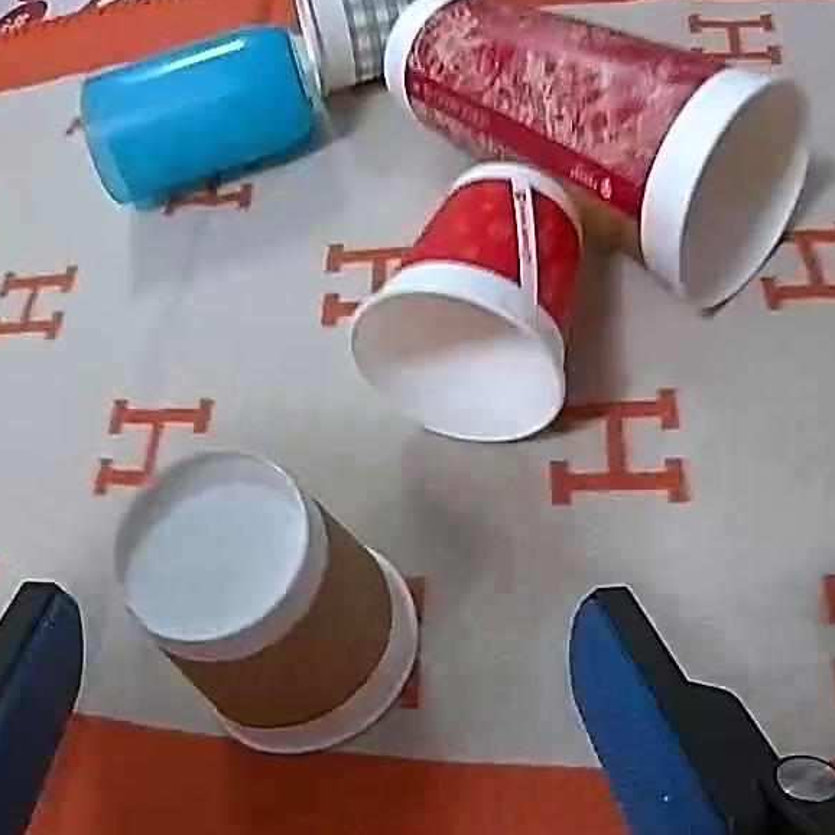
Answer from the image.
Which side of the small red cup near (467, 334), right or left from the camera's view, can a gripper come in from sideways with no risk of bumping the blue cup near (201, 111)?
Right
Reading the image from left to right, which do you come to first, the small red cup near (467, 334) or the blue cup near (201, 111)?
The blue cup
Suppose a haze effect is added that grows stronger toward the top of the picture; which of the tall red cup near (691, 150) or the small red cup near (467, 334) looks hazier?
The tall red cup
